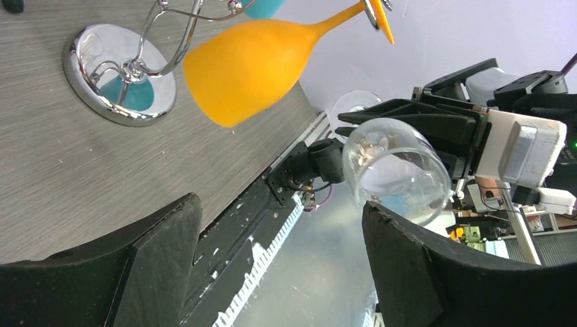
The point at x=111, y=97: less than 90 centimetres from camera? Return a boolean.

True

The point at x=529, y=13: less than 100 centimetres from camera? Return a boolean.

True

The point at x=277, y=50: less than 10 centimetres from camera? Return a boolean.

False

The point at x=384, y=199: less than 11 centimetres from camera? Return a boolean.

False

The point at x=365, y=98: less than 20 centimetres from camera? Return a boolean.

False

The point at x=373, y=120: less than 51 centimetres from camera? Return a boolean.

True

